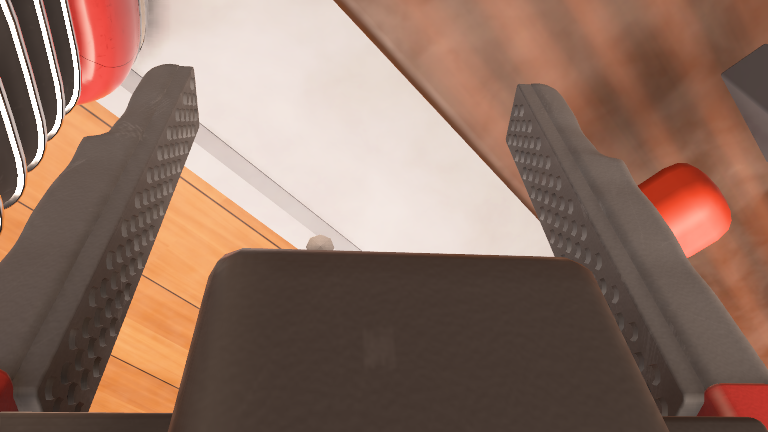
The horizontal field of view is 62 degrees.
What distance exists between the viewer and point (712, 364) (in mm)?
87

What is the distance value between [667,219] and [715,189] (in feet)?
0.111

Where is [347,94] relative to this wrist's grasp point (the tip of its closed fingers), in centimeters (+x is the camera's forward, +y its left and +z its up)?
(110.6, 6.5, 21.2)

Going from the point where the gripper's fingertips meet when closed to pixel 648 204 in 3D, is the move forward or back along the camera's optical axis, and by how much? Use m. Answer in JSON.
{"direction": "back", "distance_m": 0.045}

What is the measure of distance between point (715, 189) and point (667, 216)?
3.3cm

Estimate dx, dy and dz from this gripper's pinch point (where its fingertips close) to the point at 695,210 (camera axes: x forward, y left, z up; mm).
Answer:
(214, -191, -26)

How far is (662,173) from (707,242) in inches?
1.97

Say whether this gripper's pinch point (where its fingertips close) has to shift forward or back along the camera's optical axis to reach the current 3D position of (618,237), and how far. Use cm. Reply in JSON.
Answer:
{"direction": "back", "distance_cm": 5.4}

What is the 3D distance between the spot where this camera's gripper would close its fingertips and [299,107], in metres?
1.137

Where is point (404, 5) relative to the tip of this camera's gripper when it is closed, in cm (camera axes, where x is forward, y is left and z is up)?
(23.4, -2.0, 10.2)

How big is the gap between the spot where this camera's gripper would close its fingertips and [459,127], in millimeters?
304

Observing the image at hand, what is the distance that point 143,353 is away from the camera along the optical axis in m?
1.680

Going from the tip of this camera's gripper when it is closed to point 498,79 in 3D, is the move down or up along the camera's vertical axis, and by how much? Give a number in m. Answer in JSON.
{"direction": "up", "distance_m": 0.065}

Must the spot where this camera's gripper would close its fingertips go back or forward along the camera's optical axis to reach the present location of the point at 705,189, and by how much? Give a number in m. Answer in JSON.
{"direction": "forward", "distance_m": 0.215}

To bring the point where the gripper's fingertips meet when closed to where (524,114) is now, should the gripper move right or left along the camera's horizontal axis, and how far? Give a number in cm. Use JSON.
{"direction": "right", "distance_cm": 4.1}

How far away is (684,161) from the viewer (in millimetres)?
507

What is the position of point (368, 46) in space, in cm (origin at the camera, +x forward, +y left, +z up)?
(121.6, 2.9, 32.1)

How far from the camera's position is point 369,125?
1322 mm

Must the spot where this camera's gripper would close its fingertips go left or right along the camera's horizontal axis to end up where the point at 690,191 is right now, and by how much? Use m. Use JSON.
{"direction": "right", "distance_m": 0.190}

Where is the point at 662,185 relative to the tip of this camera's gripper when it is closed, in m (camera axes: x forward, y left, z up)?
(0.230, -0.179, -0.010)
